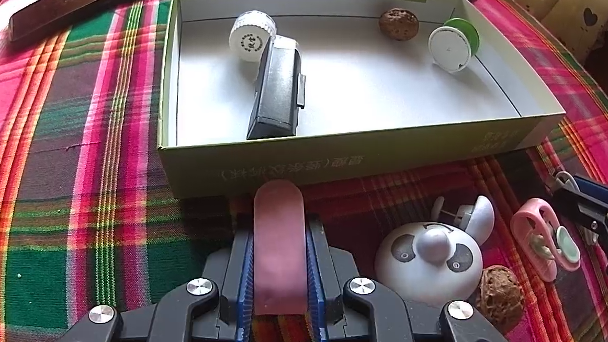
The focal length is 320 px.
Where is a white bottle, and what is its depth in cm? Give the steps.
Pixel: (252, 36)
Opposite edges: (238, 56), (264, 12)
Apparent span = √((264 − 238)² + (56 − 12)²) = 51 px
True span ≈ 3.0 cm
Distance = focal length × true span ÷ apparent span = 320 × 3.0 ÷ 51 = 18.8 cm
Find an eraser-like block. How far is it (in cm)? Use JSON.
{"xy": [279, 247], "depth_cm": 10.1}
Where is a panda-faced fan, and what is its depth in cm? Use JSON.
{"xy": [432, 260], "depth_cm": 10.4}
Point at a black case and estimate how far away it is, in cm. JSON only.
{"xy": [278, 95], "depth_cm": 13.7}
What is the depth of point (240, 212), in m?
0.135
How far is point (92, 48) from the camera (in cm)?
19.6
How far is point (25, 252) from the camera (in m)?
0.108
